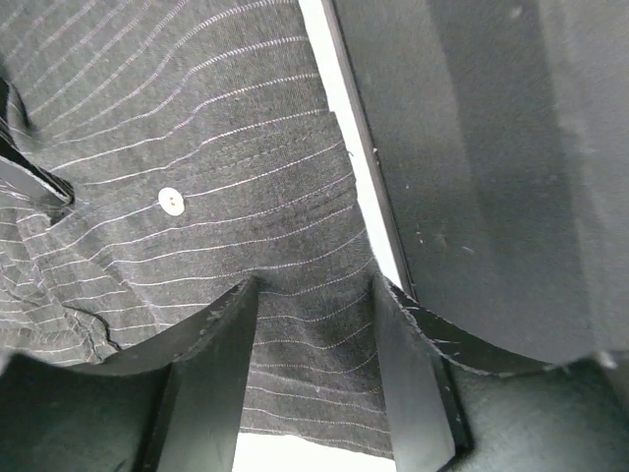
The surface at (323, 230) is how far from the camera in inches? Format: JSON -> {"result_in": 5.7}
Checking: how far is the surface at (589, 260) from my camera right now in inches? Format: JSON -> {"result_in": 4.8}
If you stretched a string from the surface at (147, 189) straight to the surface at (166, 71), how long would it be in inches? Format: JSON -> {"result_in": 2.0}
what's the real distance the surface at (350, 67) to the surface at (134, 63)
Measure in inches. Format: JSON -> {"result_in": 3.5}
Is the gap between the camera and the surface at (147, 189) smaller than 10 in? Format: JSON -> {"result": true}
the depth at the surface at (166, 71) in inches? Format: JSON -> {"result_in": 5.8}
